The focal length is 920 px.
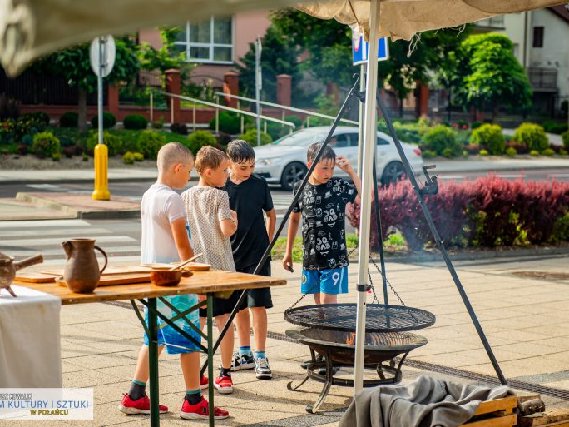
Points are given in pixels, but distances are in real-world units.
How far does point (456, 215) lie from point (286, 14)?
2882 centimetres

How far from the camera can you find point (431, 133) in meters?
38.8

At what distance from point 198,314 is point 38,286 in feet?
4.49

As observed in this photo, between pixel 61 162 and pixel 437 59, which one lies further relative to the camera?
pixel 437 59

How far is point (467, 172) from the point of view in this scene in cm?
3281

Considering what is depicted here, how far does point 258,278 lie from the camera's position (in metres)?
5.14

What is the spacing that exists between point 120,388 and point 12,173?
22.1 m

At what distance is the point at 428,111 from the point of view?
173ft

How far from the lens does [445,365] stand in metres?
7.05

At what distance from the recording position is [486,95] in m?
50.6

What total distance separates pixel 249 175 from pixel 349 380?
1712 millimetres

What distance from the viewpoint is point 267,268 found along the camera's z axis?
674 cm

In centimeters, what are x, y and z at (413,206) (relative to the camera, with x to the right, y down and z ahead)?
(183, -11, 1310)

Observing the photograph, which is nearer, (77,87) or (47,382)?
(47,382)

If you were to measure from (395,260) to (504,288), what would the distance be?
7.40ft

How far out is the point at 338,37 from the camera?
41492 mm

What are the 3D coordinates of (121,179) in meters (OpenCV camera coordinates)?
(-4.57, -0.96, 25.96)

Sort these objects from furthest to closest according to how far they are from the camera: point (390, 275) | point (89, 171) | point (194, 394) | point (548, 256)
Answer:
1. point (89, 171)
2. point (548, 256)
3. point (390, 275)
4. point (194, 394)

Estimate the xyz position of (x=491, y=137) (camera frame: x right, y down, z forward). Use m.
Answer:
(8.98, -3.29, 40.24)

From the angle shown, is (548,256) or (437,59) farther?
(437,59)

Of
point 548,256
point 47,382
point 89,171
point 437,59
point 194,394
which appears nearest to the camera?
point 47,382

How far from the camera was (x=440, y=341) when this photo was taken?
7911mm

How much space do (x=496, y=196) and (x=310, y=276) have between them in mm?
7147
